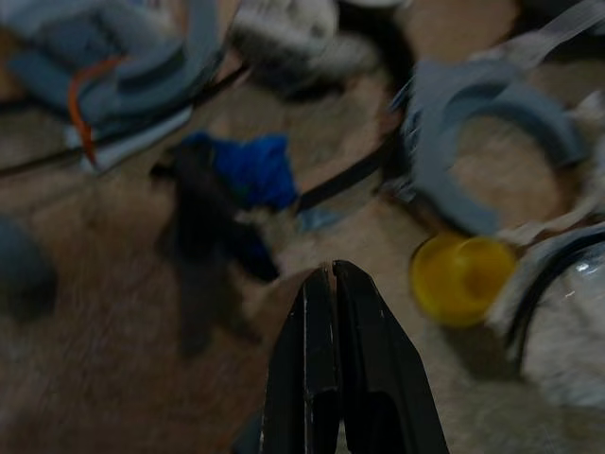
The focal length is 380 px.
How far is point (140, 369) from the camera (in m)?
0.104
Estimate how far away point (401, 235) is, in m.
0.126
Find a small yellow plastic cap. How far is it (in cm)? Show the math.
Position in the image: (461, 277)
Endpoints: (430, 316), (478, 238)
Apparent size = √((478 - 430)² + (316 - 238)²) = 92 px
Actual size ≈ 2.8 cm
Depth = focal length · actual size / apparent size = 380 · 2.8 / 92 = 11.6 cm
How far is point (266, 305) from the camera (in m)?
0.112
